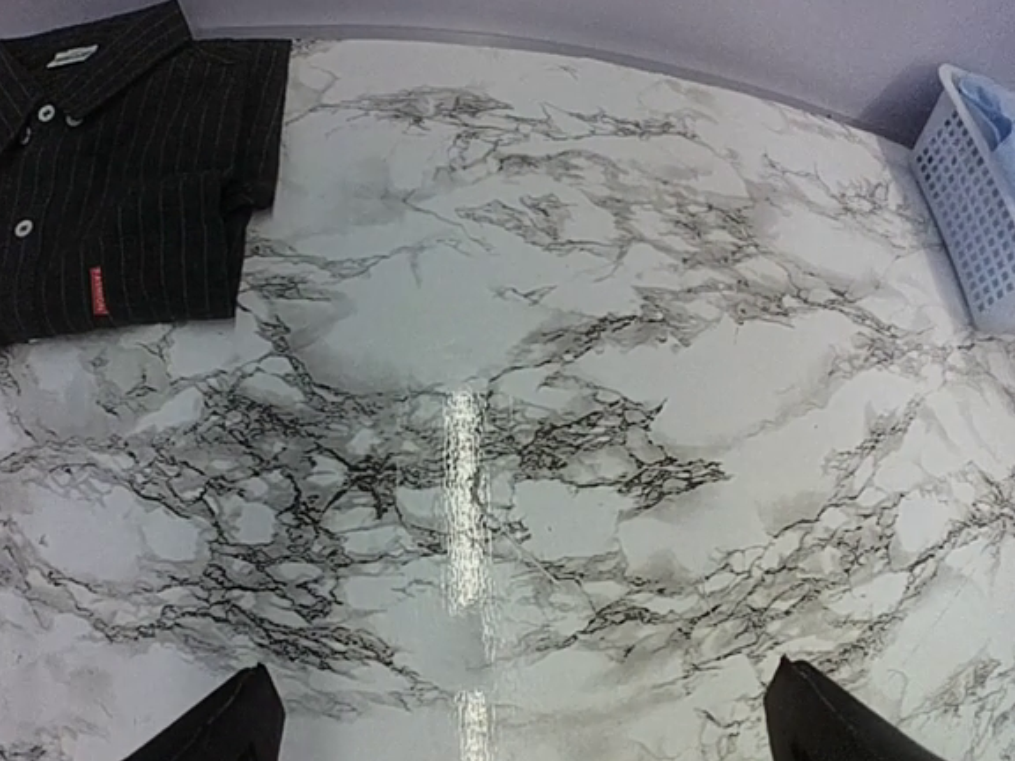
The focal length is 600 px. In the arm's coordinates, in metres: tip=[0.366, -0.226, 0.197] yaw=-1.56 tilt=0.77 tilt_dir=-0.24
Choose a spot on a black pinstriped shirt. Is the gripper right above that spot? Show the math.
Black pinstriped shirt: at (113, 145)
Going straight down, the gripper lands at: (436, 629)
Error right in the picture ≈ -0.209 m
Error up in the picture ≈ 0.255 m
Picture right, in the arm's axes = (cos(yaw), sin(yaw)) = (cos(-1.56), sin(-1.56)) = (0.011, -1.000)
Picture up, in the arm's axes = (-sin(yaw), cos(yaw)) = (1.000, 0.011)
Move = error right · picture right + error up · picture up = -0.209 · (0.011, -1.000) + 0.255 · (1.000, 0.011) = (0.253, 0.212) m
Target = tip + move = (0.366, -0.226) + (0.253, 0.212) = (0.619, -0.014) m
Length of the move = √(0.253² + 0.212²) = 0.330 m
Lined up (within 0.02 m)? 0.330 ≥ 0.02, so no
